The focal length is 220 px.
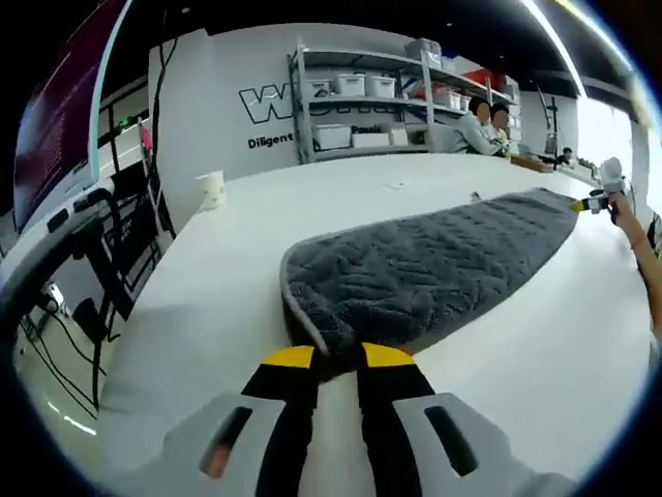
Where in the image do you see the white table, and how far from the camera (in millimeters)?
[197,300], 180 millimeters

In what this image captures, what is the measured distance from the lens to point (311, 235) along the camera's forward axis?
0.281 meters

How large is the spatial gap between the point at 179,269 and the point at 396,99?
7.921ft

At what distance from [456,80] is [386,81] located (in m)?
1.477

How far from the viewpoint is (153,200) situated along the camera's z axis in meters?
1.689

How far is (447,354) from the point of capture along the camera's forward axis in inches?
4.53

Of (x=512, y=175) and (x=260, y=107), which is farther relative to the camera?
(x=260, y=107)

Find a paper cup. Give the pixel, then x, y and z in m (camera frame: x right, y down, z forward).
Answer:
[211,191], at (-0.284, -0.132, 0.435)

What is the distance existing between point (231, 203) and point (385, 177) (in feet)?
1.323

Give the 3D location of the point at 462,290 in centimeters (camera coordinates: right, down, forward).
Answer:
(9.6, 3.1, 14.3)

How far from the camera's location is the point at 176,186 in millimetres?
1914

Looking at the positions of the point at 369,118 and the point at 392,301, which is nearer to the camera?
the point at 392,301

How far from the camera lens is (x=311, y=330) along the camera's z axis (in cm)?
12.1

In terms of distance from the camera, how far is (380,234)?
0.235 metres

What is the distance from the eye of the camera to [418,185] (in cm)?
46.1

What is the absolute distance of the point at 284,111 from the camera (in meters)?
2.108

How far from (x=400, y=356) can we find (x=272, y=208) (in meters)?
0.367

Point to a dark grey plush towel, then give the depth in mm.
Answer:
[424,269], 174 mm

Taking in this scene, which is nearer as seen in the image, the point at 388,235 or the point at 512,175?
the point at 388,235

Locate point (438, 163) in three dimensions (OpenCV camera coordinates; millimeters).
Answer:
(426, -354, 790)
